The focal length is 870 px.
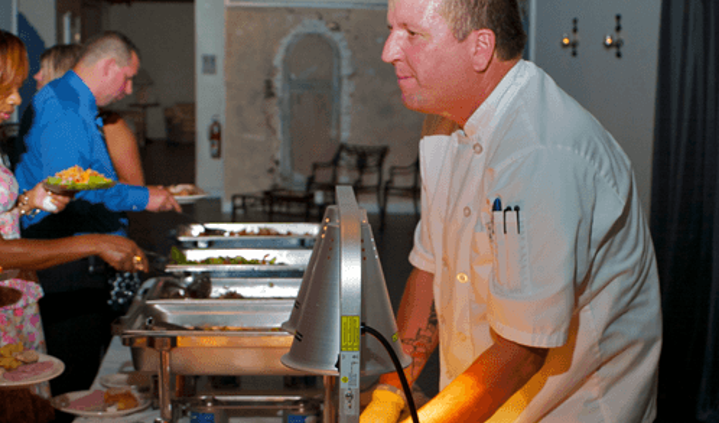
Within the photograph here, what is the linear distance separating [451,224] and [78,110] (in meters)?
2.07

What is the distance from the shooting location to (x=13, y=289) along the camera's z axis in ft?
8.00

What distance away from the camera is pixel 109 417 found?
1.91m

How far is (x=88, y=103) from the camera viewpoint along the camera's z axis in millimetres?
3174

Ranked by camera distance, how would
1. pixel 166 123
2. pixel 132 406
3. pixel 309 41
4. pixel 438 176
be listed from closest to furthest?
pixel 438 176 < pixel 132 406 < pixel 309 41 < pixel 166 123

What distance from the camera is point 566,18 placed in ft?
18.3

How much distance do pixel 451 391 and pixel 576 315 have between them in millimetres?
251

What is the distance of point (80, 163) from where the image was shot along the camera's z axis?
3123 millimetres

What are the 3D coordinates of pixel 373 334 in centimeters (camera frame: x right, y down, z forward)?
(1, 12, 88)

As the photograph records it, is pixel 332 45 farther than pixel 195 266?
Yes

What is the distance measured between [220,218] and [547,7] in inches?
175

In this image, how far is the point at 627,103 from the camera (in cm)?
466

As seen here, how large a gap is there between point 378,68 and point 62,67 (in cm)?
559

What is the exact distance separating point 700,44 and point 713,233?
2.55ft

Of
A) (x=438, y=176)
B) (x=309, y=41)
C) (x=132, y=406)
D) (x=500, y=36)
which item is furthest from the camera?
(x=309, y=41)

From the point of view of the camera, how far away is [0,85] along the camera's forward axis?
8.09 ft

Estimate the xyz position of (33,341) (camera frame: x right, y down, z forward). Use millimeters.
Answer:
(-922, 369, 2514)

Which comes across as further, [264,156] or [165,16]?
[165,16]

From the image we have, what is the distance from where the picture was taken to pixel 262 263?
290cm

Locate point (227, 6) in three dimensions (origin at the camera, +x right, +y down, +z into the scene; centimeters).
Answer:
(-139, -216, 930)

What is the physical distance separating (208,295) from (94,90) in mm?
1155

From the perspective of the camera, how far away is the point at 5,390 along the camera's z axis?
2329mm

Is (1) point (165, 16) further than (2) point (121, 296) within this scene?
Yes
